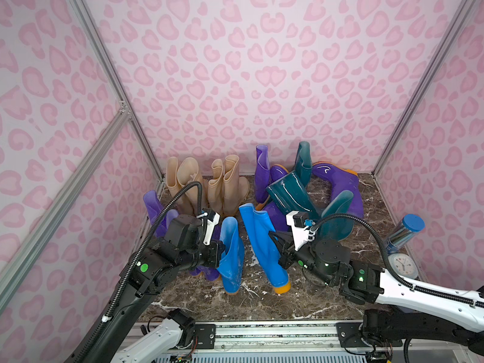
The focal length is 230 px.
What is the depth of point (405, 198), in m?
1.05
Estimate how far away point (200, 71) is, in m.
0.88
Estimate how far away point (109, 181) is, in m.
0.88
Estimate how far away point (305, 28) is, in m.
0.78
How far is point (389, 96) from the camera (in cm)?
94.7
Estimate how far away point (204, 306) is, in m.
0.81
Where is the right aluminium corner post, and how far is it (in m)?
(433, 73), 0.837 m
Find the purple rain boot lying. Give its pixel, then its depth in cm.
(265, 175), 90.7 cm
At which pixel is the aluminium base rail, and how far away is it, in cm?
(304, 342), 73.8 cm
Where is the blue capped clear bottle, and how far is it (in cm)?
(410, 225), 78.9 cm
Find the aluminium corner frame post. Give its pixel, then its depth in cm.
(125, 114), 91.5 cm
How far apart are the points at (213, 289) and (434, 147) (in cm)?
101.7
